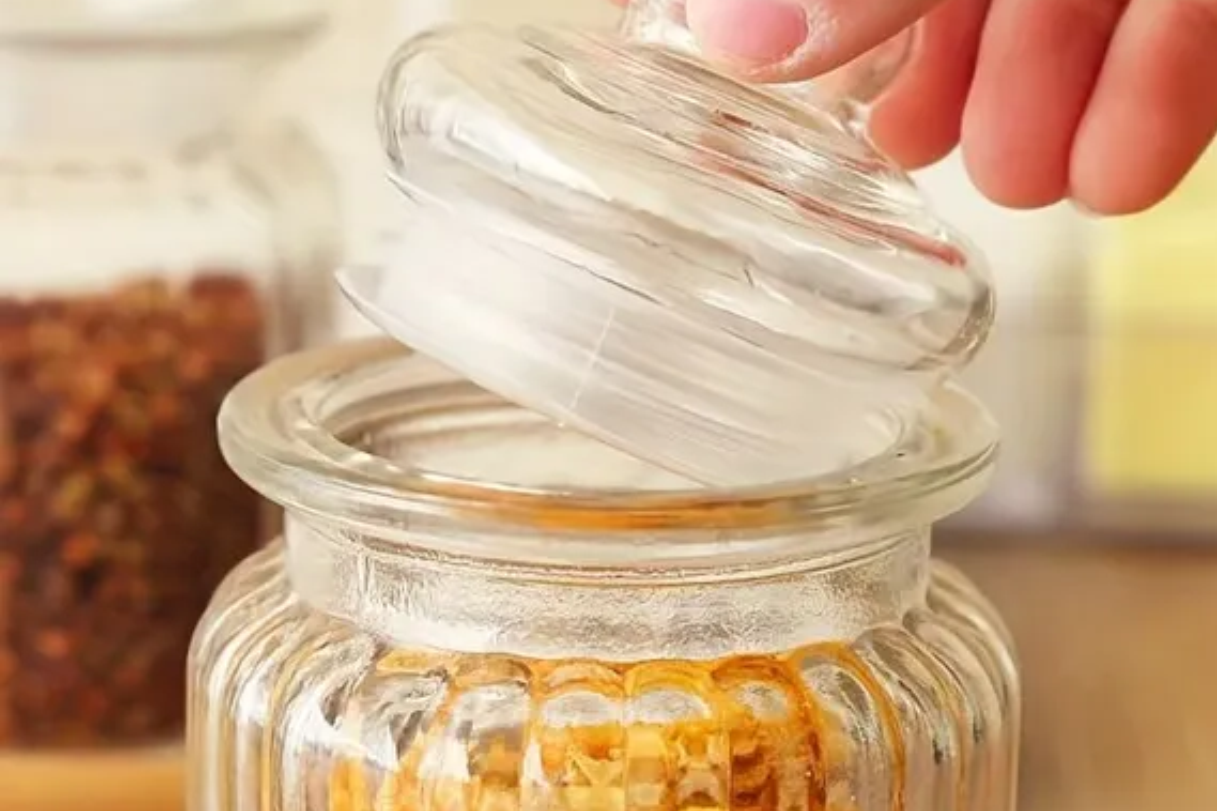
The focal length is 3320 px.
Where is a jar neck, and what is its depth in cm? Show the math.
Pixel: (599, 598)
Opposite edges: (291, 585), (914, 604)
Size in pixels = √((914 − 291)² + (604 − 585)²) = 623 px
True size ≈ 7.2 cm
Distance from the camera = focal length × true size / size in pixels = 3320 × 7.2 / 623 = 38.4 cm
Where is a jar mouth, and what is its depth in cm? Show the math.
Pixel: (482, 512)
Opposite edges: (225, 441), (969, 499)
Size in pixels = √((969 − 225)² + (499 − 441)²) = 746 px
True size ≈ 8.5 cm
Distance from the camera = focal length × true size / size in pixels = 3320 × 8.5 / 746 = 37.8 cm
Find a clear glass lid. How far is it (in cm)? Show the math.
Pixel: (670, 240)
Opposite edges: (381, 105), (952, 369)
Size in pixels = √((952 − 381)² + (369 − 105)²) = 629 px
True size ≈ 7.1 cm
Distance from the camera = focal length × true size / size in pixels = 3320 × 7.1 / 629 = 37.5 cm
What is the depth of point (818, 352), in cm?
37.5
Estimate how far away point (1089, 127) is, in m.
0.488
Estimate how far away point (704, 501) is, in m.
0.364
